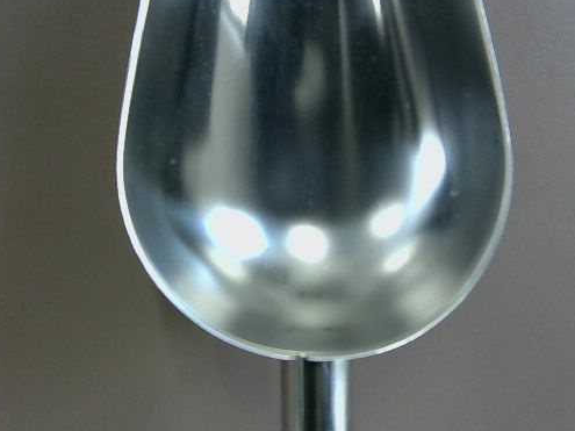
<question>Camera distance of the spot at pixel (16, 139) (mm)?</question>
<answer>Looks like 182 millimeters.</answer>
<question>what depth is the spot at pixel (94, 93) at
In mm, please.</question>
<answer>That's 180 millimeters.</answer>
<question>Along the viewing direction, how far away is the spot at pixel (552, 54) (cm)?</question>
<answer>Roughly 18 centimeters.</answer>
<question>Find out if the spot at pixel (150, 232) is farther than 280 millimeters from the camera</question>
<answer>Nope</answer>
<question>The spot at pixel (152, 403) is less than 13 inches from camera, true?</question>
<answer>Yep</answer>
